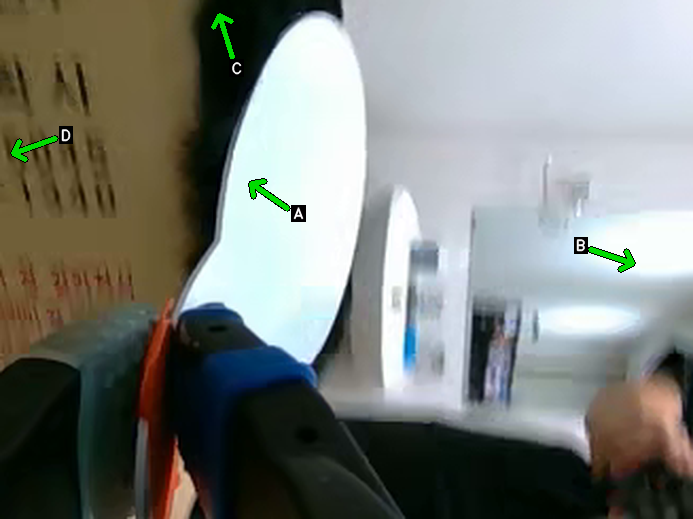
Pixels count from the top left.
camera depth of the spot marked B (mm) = 2640
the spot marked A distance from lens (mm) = 135
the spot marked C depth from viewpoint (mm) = 123
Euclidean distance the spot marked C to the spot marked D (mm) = 41
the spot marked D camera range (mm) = 132
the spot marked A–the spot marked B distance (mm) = 2654
